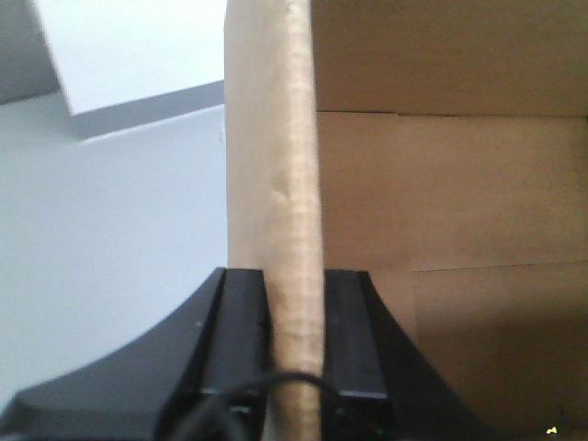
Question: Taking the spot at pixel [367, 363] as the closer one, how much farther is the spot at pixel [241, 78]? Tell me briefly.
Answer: Just about 8.3cm.

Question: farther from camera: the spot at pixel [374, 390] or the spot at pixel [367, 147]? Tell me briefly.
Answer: The spot at pixel [367, 147] is farther.

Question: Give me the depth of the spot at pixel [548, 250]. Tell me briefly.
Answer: It's about 37.1cm away.

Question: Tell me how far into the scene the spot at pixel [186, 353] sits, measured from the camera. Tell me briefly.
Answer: 7.4cm from the camera.

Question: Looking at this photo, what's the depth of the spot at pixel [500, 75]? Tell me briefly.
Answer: 31.6cm, roughly.

